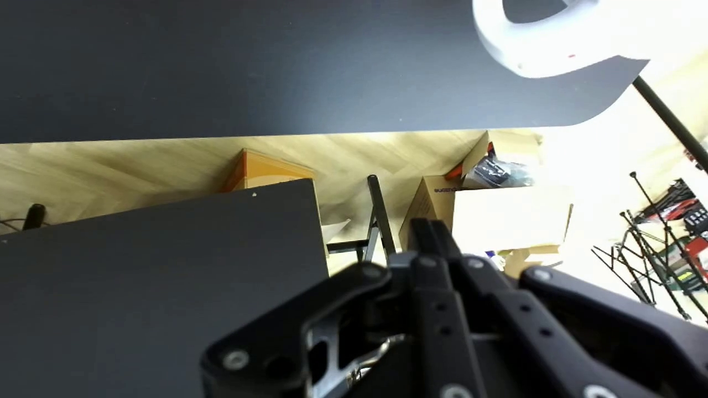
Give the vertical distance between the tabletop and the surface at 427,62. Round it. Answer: 0 cm
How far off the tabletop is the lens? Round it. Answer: 36 cm
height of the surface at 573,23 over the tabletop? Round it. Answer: 17 cm
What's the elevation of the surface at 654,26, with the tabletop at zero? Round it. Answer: 18 cm
